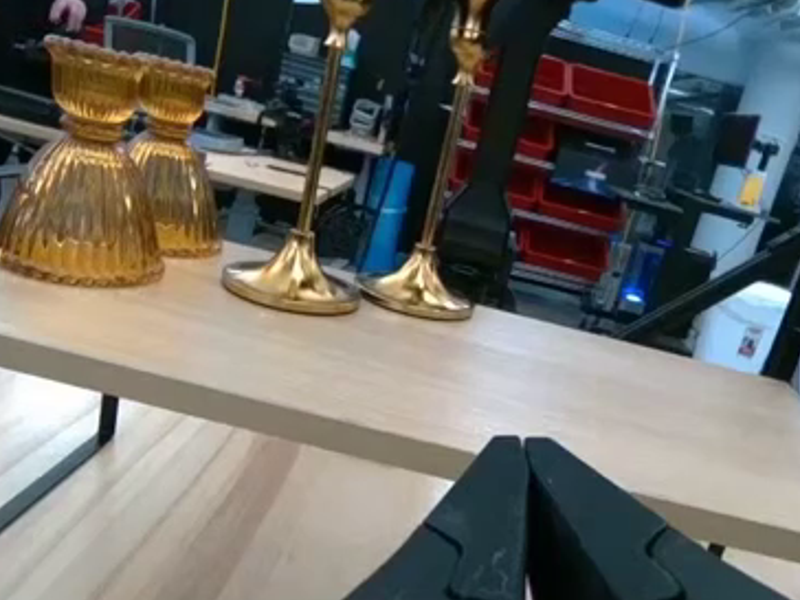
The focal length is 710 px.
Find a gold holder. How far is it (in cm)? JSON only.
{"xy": [179, 192], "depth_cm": 35.7}
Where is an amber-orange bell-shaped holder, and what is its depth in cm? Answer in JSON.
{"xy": [75, 236], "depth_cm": 28.5}
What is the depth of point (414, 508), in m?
0.467
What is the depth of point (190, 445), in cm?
47.3
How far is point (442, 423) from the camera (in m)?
0.248
